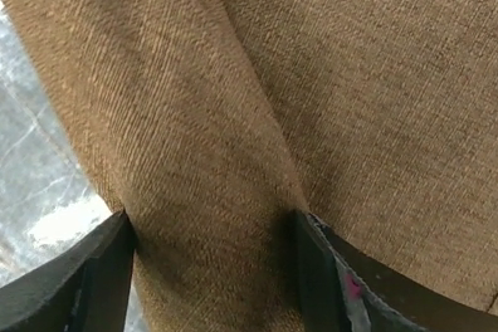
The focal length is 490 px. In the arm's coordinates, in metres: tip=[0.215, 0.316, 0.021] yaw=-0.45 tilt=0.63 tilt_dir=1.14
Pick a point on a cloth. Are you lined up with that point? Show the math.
Cloth: pixel (367, 40)
Going straight down, the gripper lands at: (212, 223)
Error right in the picture ≈ 0.046 m
Error up in the picture ≈ 0.054 m
Picture right, in the arm's axes = (cos(yaw), sin(yaw)) = (cos(-0.45), sin(-0.45)) = (0.900, -0.435)
Picture up, in the arm's axes = (-sin(yaw), cos(yaw)) = (0.435, 0.900)
Move = error right × picture right + error up × picture up = 0.046 × (0.900, -0.435) + 0.054 × (0.435, 0.900) = (0.065, 0.029) m
New position = tip + move = (0.215, 0.316) + (0.065, 0.029) = (0.280, 0.345) m
Distance to move = √(0.065² + 0.029²) = 0.071 m
Lined up (within 0.02 m)? 0.071 ≥ 0.02, so no
